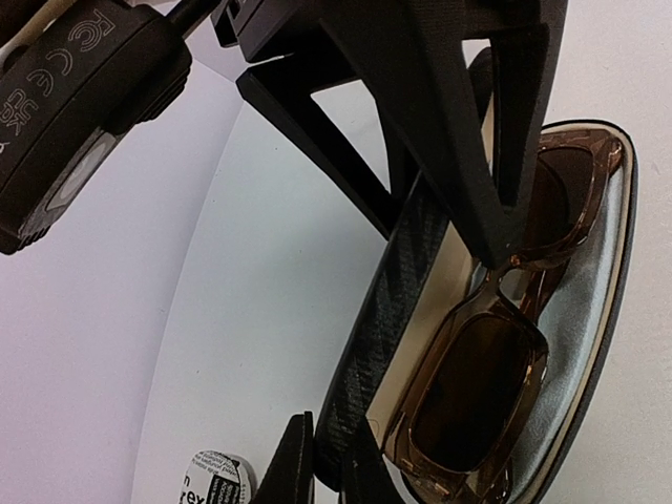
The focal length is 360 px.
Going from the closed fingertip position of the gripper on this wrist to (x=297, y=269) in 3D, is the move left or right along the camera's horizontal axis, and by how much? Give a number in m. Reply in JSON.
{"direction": "left", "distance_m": 0.022}

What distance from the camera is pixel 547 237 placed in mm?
119

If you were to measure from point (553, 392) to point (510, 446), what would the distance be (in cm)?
2.3

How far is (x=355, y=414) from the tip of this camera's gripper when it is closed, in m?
0.023

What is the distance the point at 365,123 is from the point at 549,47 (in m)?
0.222

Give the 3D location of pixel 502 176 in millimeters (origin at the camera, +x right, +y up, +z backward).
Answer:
(47, 18, -87)

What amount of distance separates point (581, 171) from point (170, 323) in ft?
1.741

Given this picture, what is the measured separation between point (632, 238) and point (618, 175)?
0.025 meters

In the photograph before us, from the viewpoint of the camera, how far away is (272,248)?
1.062ft

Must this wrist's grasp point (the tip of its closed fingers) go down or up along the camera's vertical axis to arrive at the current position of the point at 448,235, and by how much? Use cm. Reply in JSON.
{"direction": "up", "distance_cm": 5.5}

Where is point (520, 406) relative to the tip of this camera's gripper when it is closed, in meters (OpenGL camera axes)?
(0.064, 0.000, -0.004)

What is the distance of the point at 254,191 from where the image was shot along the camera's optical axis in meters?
0.421

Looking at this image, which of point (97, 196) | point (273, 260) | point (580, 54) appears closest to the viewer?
point (580, 54)

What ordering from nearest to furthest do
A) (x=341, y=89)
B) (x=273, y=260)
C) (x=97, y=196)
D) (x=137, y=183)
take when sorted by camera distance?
1. (x=273, y=260)
2. (x=341, y=89)
3. (x=97, y=196)
4. (x=137, y=183)

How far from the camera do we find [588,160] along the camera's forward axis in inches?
4.48

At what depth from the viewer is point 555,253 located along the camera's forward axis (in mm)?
114

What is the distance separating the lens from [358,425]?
76 mm

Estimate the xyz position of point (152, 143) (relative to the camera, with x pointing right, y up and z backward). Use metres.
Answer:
(-0.327, 0.193, -0.602)

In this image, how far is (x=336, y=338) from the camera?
0.210 meters

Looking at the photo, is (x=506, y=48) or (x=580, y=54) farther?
(x=580, y=54)

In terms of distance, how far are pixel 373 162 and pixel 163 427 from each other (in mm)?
397

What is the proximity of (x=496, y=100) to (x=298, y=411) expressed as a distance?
0.655ft

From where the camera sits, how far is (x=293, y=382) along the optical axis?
224mm

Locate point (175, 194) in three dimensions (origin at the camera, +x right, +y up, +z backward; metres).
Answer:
(-0.275, 0.093, -0.611)

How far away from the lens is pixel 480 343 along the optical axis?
11.5cm

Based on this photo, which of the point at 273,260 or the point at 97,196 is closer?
the point at 273,260
